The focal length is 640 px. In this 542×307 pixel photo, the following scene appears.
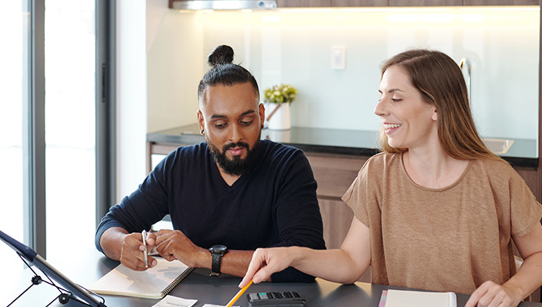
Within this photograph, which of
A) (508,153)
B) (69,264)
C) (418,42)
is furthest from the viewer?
(418,42)

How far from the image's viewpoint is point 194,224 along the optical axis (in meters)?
1.98

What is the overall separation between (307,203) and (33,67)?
171cm

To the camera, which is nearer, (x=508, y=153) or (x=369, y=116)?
(x=508, y=153)

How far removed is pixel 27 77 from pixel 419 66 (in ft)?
6.47

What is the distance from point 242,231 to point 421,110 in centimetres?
65

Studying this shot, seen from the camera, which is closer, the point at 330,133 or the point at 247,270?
the point at 247,270

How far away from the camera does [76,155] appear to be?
3.41 metres

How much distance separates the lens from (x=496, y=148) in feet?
10.6

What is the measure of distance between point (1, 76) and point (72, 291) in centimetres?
173

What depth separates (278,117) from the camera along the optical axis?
12.0 ft

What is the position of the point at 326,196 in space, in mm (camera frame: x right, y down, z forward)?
(280, 216, 3181)

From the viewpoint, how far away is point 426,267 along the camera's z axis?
5.73ft

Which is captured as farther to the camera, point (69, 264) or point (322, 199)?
point (322, 199)

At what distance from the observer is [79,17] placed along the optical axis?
11.0ft

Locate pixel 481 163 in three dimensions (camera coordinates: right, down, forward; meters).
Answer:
(0.58, 0.03, 1.77)

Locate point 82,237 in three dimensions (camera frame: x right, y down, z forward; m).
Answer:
(-1.06, 0.47, 3.58)

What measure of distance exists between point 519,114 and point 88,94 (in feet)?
7.62

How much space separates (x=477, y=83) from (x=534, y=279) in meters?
2.02

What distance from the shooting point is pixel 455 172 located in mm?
1781

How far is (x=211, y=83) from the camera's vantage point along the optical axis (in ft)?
6.46

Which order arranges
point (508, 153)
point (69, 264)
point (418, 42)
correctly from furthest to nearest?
point (418, 42) > point (508, 153) > point (69, 264)

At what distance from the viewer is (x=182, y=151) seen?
2.10 metres
